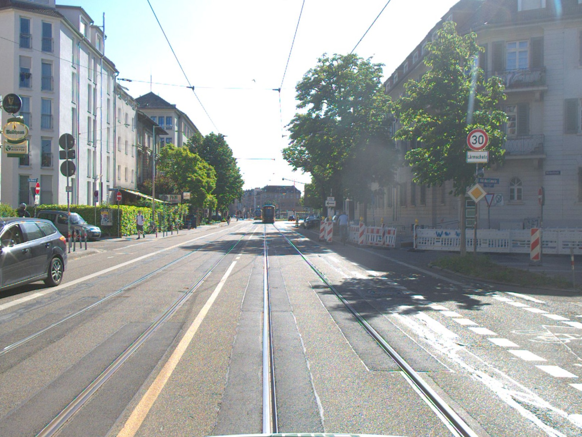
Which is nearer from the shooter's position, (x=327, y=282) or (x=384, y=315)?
(x=384, y=315)

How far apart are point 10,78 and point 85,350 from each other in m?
40.7

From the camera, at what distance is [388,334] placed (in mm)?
7834

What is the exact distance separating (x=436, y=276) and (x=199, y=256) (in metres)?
9.76

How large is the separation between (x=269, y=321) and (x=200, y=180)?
6779 cm

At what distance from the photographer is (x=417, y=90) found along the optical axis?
20.1 meters

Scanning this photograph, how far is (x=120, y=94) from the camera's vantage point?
205 ft

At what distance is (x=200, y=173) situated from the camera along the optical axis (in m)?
76.0

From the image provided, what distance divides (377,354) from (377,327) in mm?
1681

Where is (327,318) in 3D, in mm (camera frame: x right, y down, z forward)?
(548, 1439, 8912)

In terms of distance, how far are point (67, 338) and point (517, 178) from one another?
28600 mm

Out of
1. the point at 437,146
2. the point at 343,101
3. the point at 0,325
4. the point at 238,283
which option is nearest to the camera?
the point at 0,325

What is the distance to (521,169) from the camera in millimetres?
31177

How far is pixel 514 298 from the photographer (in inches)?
453

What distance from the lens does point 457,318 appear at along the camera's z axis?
905 centimetres

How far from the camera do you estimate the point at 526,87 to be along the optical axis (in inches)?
1184

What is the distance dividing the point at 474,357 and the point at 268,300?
201 inches

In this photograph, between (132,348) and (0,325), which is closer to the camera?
(132,348)

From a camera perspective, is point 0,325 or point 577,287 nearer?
point 0,325

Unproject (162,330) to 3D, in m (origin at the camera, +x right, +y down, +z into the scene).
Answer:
(-1.74, 1.44, 7.90)

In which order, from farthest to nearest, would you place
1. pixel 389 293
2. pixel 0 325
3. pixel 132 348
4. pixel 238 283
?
pixel 238 283 → pixel 389 293 → pixel 0 325 → pixel 132 348

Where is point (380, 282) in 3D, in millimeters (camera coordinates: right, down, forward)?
(2066, 1413, 13577)

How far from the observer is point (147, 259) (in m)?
20.3
